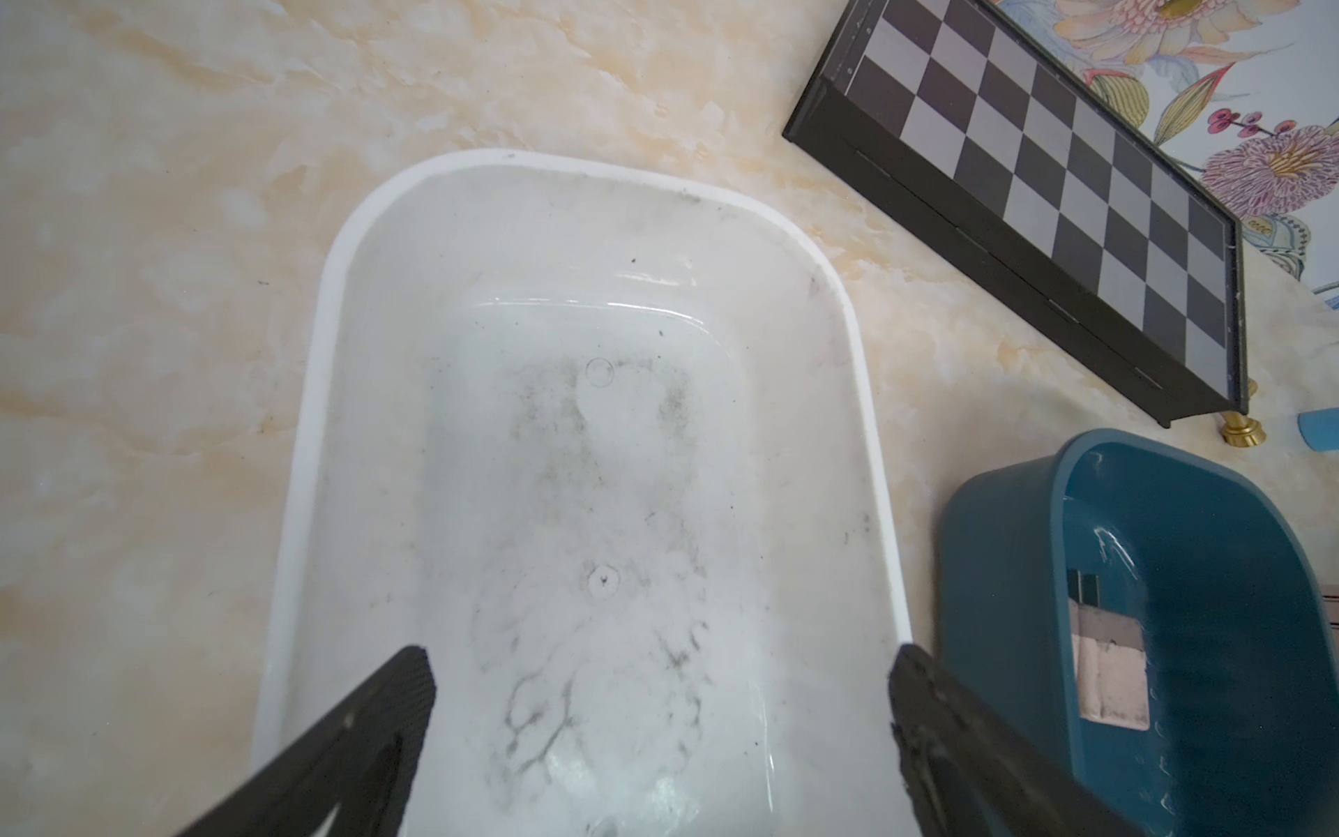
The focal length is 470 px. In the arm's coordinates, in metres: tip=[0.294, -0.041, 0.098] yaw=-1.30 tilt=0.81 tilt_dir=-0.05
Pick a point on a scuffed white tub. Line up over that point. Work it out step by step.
Scuffed white tub: pixel (588, 495)
Spot straight below the gripper: (591, 622)
Gap right in the picture: about -0.003 m
Gap up in the picture: about 0.044 m
Picture right, in the arm's axes = (cos(yaw), sin(yaw)) = (cos(-1.30), sin(-1.30)) = (0.267, -0.964)
Picture up, in the arm's axes = (-sin(yaw), cos(yaw)) = (0.964, 0.267)
Move = gap right * picture right + gap up * picture up = -0.003 * (0.267, -0.964) + 0.044 * (0.964, 0.267) = (0.042, 0.015) m
New position = tip + move = (0.294, -0.041) + (0.042, 0.015) = (0.336, -0.026) m
Distance to move = sqrt(0.042^2 + 0.015^2) = 0.045 m
Lined up already (within 0.02 m)? 0.045 >= 0.02, so no
